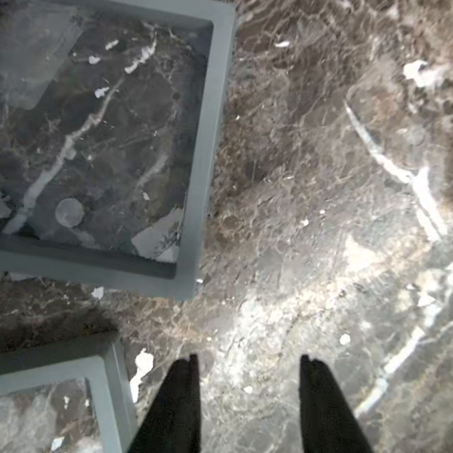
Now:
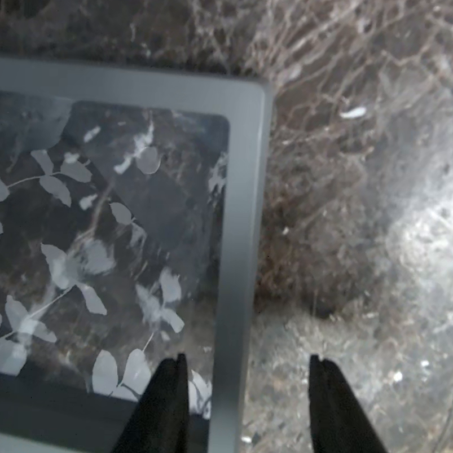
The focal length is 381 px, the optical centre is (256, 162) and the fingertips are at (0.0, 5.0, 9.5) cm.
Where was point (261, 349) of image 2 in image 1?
[216, 204]
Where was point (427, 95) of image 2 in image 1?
[323, 37]
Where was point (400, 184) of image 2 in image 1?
[308, 89]
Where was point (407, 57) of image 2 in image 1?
[312, 14]
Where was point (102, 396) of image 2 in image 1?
[90, 249]
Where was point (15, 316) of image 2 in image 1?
[25, 182]
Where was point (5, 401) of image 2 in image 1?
[11, 244]
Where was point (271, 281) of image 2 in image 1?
[226, 153]
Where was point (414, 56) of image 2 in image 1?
[316, 14]
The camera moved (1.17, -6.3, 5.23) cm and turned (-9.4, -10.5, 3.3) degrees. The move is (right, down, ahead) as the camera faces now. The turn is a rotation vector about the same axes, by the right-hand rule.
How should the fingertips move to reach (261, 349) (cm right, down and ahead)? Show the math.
Match in image 1: (216, 204)
Lens distortion: small
Corrected for the turn = (216, 204) rotated by (9.4, 10.5, -3.3) degrees = (287, 141)
Shift in y = 141 - 349 = -208 px
Pixels from centre = 141 - 162 = -21 px
Depth = (focal length × move down - pixels from centre × move ahead) / shift = (381 × (-6.3) - (-21) × 5.23) / (-208) = (-2400.3 - (-109.83)) / (-208) = -2290.47 / (-208) = 11.0 cm
Right of the camera ≈ 0.2 cm
Down from the camera ≈ 5.1 cm
Offset = (right, down, depth) - fingertips = (0.2, 5.1, 11.0) - (0.0, 5.0, 9.5) = (0.2, 0.1, 1.5) cm
Would the fingertips close on that exact spot? maybe
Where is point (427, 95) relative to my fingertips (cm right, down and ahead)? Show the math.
Match in image 1: (323, 37)
Lens distortion: small
Corrected for the turn = (323, 37) rotated by (9.4, 10.5, -3.3) degrees = (396, -52)
Shift in y = -52 - 95 = -147 px
Pixels from centre = -52 - 162 = -214 px
Depth = (focal length × move down - pixels from centre × move ahead) / shift = (381 × (-6.3) - (-214) × 5.23) / (-147) = (-2400.3 - (-1119.22)) / (-147) = -1281.08 / (-147) = 8.7 cm
Right of the camera = (x - centre x) × depth / focal length = (427 - 256) × 8.7 / 381 = 3.9 cm
Down from the camera = (y - centre y) × depth / focal length = (95 - 162) × 8.7 / 381 = -1.5 cm
Offset = (right, down, depth) - fingertips = (3.9, -1.5, 8.7) - (0.0, 5.0, 9.5) = (3.9, -6.5, -0.8) cm
Would the fingertips close on that exact spot? no
